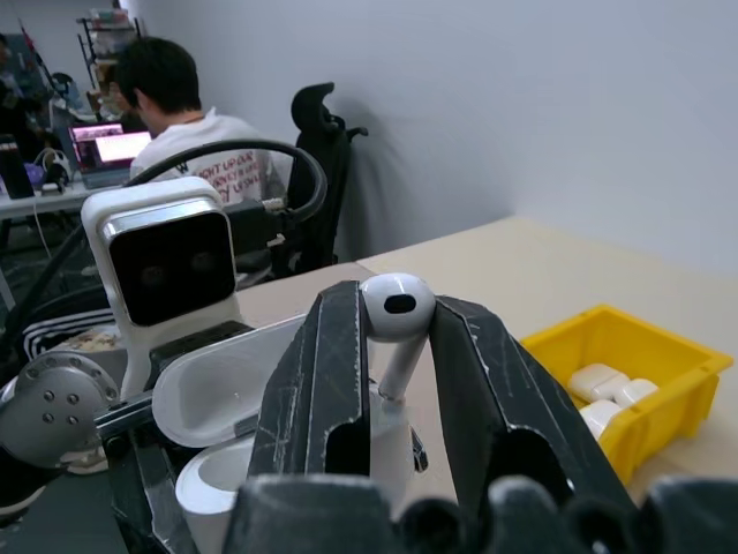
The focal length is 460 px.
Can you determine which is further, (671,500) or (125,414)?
(125,414)

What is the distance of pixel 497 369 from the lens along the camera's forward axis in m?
0.07

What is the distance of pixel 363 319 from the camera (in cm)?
8.3

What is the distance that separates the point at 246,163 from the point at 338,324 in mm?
1131

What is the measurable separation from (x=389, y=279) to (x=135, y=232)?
91mm

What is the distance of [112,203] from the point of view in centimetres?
14.6

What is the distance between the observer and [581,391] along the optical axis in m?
0.40

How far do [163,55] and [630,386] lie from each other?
4.074ft

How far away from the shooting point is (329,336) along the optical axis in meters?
0.07

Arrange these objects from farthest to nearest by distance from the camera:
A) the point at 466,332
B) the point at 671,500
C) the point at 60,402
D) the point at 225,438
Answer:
the point at 60,402, the point at 225,438, the point at 466,332, the point at 671,500

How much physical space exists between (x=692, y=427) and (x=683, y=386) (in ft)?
0.16

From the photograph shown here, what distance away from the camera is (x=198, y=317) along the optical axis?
6.72 inches

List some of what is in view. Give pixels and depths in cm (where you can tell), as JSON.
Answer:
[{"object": "open case", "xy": [231, 404], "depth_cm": 13.4}, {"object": "earbuds", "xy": [396, 308], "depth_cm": 9.4}, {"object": "person", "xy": [173, 115]}]

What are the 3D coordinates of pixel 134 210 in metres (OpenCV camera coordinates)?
(-0.075, -0.022, 0.148)

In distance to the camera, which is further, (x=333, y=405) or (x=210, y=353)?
(x=210, y=353)

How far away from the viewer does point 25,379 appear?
21.8 centimetres

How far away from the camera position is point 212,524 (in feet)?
0.31

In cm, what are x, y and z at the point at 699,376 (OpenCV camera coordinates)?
(24.2, 7.2, 32.4)
